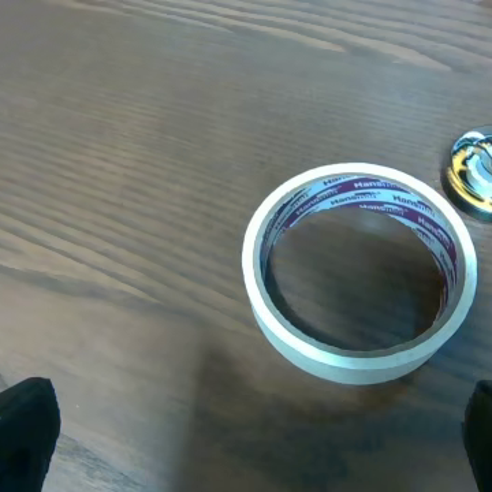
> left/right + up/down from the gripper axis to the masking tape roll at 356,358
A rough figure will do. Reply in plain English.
Shift 3 centimetres right and 3 centimetres down.
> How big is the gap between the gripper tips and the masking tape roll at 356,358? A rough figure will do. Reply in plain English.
My estimate: 7 centimetres.
